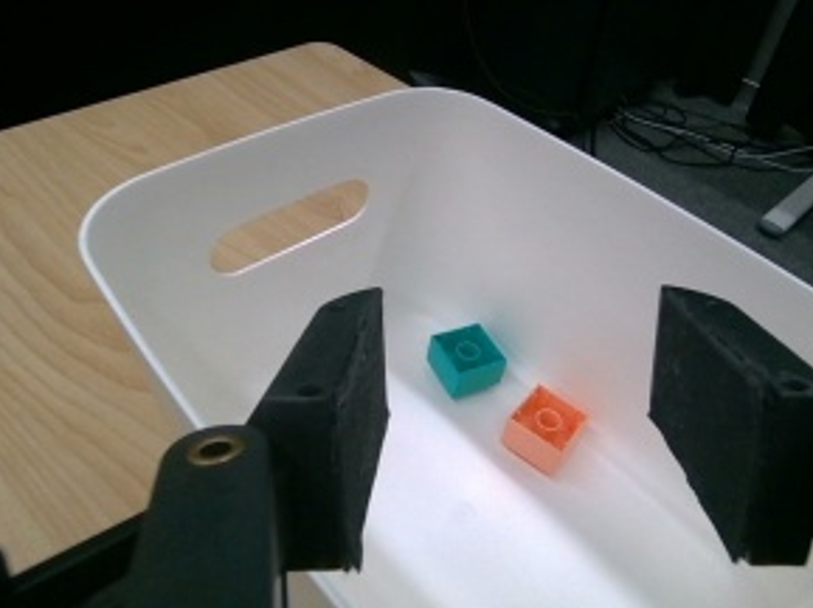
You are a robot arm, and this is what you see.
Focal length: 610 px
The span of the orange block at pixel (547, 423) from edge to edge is 3.0 cm.
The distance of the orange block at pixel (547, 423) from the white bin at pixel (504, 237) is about 9.6 cm.
